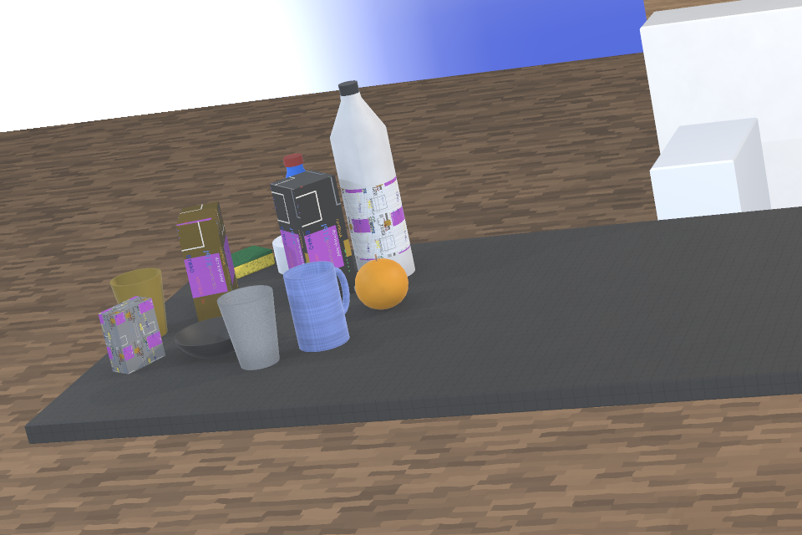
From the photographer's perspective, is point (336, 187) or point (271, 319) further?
point (336, 187)

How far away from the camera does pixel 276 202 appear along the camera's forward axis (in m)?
3.25

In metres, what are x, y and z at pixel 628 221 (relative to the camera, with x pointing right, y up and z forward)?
(0.615, 0.125, 5.728)

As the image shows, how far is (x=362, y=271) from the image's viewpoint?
10.285 ft

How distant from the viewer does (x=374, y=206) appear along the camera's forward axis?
3.24 metres

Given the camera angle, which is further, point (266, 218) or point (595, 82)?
point (595, 82)

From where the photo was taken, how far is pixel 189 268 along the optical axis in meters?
3.24

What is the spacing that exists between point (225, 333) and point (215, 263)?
0.14 metres

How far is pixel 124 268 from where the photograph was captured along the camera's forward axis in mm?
6272

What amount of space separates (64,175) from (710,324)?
199.53 inches

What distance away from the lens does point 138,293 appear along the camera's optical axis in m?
3.21

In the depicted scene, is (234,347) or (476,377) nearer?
(476,377)

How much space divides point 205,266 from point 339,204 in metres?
0.23

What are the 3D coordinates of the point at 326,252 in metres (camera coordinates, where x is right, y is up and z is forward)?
(-0.114, 0.022, 3.227)

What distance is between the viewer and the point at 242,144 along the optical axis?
7.53m

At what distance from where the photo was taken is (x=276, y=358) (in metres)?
3.02

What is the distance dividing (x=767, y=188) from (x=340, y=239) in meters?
1.65
